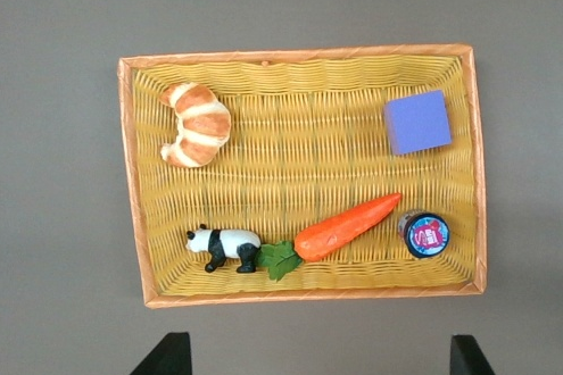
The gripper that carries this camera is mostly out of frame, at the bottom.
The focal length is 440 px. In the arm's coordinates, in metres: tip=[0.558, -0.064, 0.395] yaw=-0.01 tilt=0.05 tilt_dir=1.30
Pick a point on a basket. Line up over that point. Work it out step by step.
Basket: at (305, 156)
Where the gripper would land: (336, 234)
Gap right in the picture ~ -0.038 m
Gap up in the picture ~ 0.095 m
Picture right, in the arm's axes = (cos(yaw), sin(yaw)) = (cos(-0.01), sin(-0.01)) = (1.000, -0.010)
Picture up, in the arm's axes = (-sin(yaw), cos(yaw)) = (0.010, 1.000)
Move = gap right * picture right + gap up * picture up = -0.038 * (1.000, -0.010) + 0.095 * (0.010, 1.000) = (-0.037, 0.095) m
New position = tip + move = (0.558, -0.064) + (-0.037, 0.095) = (0.521, 0.031) m
Distance to move = sqrt((-0.037)**2 + 0.095**2) = 0.102 m
Lined up before moving (within 0.02 m)? 0.102 >= 0.02, so no
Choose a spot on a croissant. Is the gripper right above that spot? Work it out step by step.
Croissant: at (204, 118)
Where the gripper would land: (336, 234)
Gap right in the picture ~ -0.148 m
Gap up in the picture ~ 0.137 m
Picture right, in the arm's axes = (cos(yaw), sin(yaw)) = (cos(-0.01), sin(-0.01)) = (1.000, -0.010)
Picture up, in the arm's axes = (-sin(yaw), cos(yaw)) = (0.010, 1.000)
Move = gap right * picture right + gap up * picture up = -0.148 * (1.000, -0.010) + 0.137 * (0.010, 1.000) = (-0.147, 0.138) m
New position = tip + move = (0.558, -0.064) + (-0.147, 0.138) = (0.411, 0.074) m
Distance to move = sqrt((-0.147)**2 + 0.138**2) = 0.202 m
Lined up (within 0.02 m)? 0.202 >= 0.02, so no
